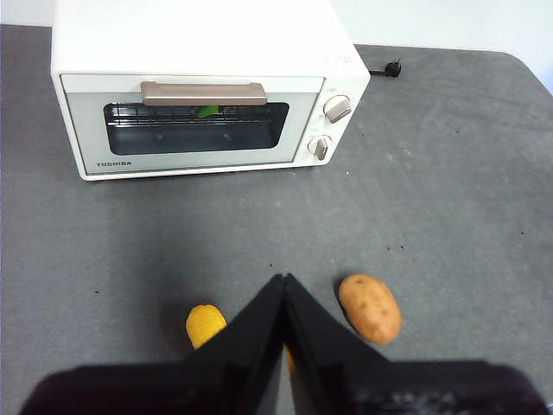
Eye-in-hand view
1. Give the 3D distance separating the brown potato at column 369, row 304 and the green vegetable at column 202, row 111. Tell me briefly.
~32.2 cm
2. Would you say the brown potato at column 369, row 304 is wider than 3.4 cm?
yes
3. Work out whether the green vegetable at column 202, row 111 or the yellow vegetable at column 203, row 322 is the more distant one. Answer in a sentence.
The green vegetable is further away.
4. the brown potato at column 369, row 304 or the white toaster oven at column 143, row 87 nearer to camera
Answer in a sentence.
It looks like the white toaster oven is nearer.
